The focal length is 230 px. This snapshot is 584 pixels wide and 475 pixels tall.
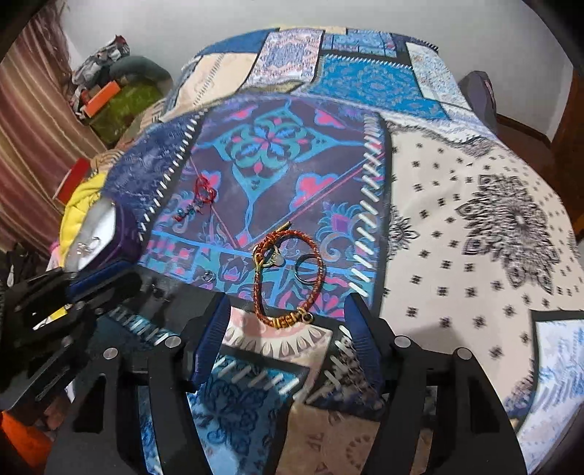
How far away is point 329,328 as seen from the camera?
0.129 m

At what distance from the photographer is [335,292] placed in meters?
0.142

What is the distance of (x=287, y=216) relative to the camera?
6.57 inches

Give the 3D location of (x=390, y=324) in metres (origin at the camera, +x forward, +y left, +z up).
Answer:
(0.114, -0.061, -0.048)

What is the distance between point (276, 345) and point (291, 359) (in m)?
0.013

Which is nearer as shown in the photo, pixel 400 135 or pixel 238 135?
pixel 400 135

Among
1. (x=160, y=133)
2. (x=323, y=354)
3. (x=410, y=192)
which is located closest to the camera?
(x=323, y=354)

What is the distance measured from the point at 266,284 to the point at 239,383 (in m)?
0.069

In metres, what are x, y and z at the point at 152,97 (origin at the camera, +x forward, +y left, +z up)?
(1.207, 0.988, 1.077)

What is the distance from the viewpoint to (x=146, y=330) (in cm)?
14.2

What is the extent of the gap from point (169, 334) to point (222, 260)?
2.79 inches

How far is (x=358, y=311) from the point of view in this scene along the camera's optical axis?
9.6 centimetres

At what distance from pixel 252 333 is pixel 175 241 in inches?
4.08

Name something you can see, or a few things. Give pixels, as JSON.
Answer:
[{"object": "red braided bracelet", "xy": [288, 270]}, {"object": "dark ring", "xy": [307, 270]}]

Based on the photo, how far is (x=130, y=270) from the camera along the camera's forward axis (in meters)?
0.121

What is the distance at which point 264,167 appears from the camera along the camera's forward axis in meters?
0.177

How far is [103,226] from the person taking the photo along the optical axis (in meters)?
0.187

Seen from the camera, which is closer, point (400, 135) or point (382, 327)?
point (382, 327)
